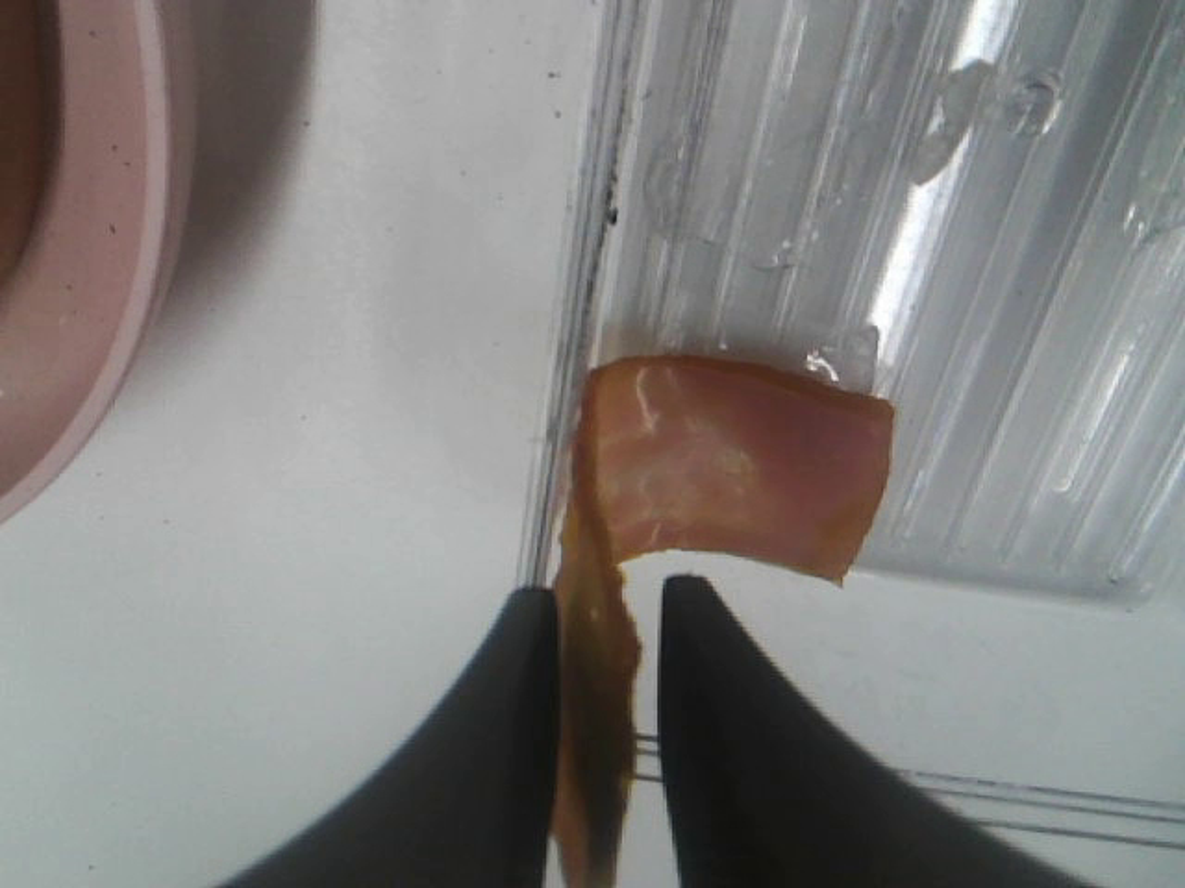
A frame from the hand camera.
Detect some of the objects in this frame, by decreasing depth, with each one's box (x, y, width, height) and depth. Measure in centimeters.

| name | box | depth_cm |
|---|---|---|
| clear plastic tray | [524, 0, 661, 605] | 16.0 |
| pink bowl | [0, 0, 193, 520] | 15.5 |

